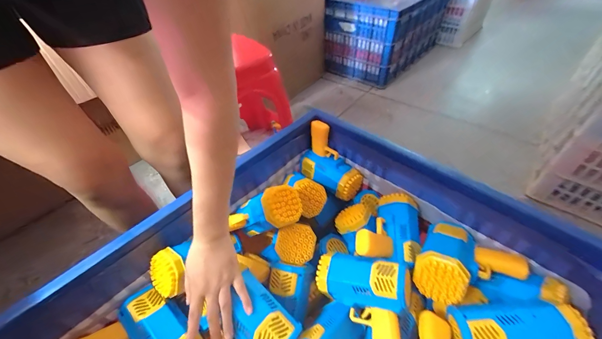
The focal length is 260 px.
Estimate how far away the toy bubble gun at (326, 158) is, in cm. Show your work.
Edge pixels: (310, 123), (357, 192)
Physical span ≈ 20.5 cm
Span in pixels = √((357 − 310)² + (192 − 123)²) = 83 px
Distance from the camera = focal length × physical span / span in pixels = 260 × 20.5 / 83 = 64.2 cm
